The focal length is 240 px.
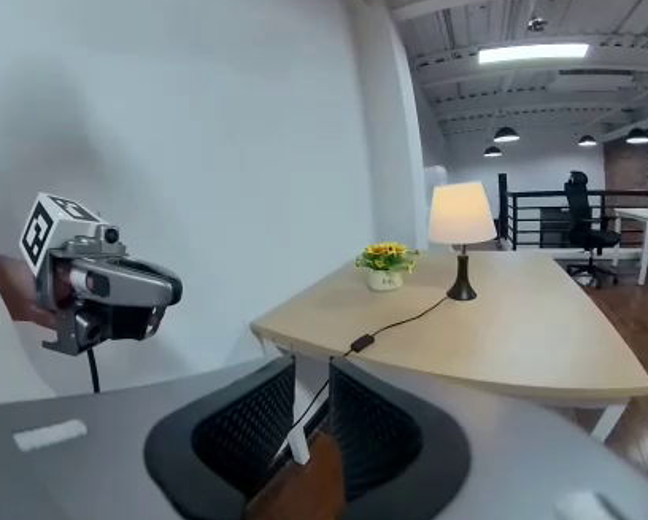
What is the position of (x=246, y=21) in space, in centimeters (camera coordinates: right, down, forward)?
(-27.6, -85.4, 60.4)

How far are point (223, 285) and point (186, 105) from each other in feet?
1.644

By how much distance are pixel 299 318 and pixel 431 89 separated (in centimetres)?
482.3

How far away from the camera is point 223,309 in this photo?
645 mm

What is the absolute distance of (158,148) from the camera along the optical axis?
1.510ft

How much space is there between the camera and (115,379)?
1.279 ft

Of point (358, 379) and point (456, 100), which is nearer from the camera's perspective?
point (358, 379)

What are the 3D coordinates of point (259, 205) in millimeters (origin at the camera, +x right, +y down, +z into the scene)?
(-210, -175, 751)

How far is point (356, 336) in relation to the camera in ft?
1.947

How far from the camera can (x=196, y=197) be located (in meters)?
0.562

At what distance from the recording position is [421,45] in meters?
2.195

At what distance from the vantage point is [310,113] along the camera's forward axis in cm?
95.4

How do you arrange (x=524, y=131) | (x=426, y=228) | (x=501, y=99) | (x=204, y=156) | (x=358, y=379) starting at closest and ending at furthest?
(x=358, y=379), (x=204, y=156), (x=426, y=228), (x=501, y=99), (x=524, y=131)

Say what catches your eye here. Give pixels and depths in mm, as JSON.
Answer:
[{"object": "lamp", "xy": [459, 215], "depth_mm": 613}]

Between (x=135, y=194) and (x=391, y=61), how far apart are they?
1.793 metres

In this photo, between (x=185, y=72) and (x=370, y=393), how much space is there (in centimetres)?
77.8

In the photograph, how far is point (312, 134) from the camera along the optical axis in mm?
972

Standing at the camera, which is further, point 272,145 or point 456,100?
point 456,100
